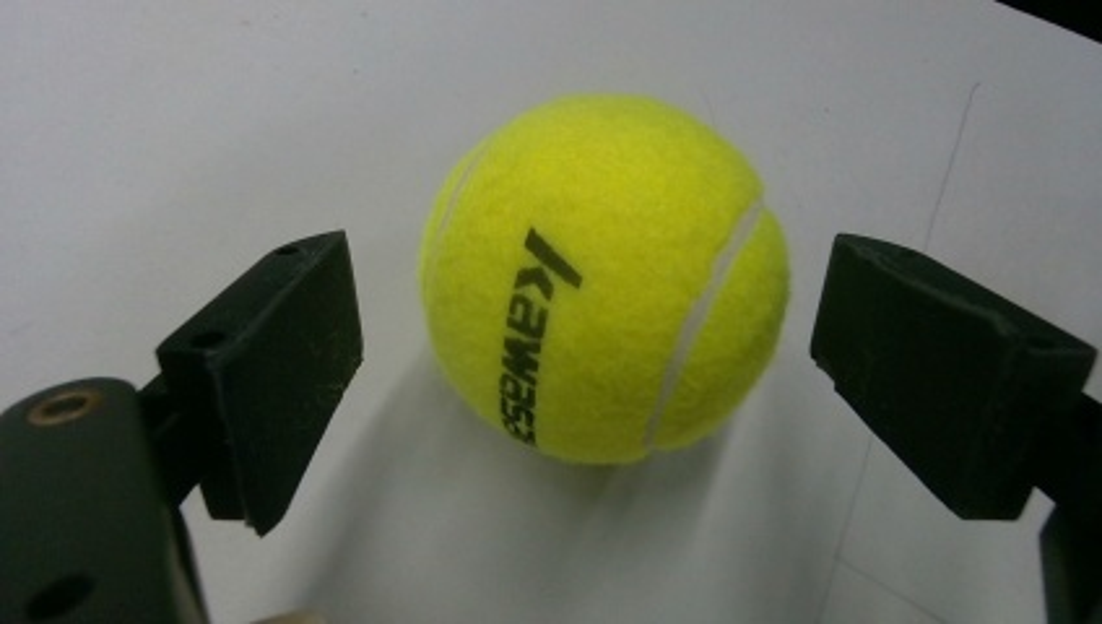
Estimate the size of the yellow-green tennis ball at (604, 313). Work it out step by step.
Real size ~ 5.9 cm
Edges: (604, 97), (604, 461)
Apparent size = 461 - 97 = 364 px
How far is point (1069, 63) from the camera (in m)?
0.216
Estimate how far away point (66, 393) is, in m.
0.065
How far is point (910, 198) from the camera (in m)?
0.176
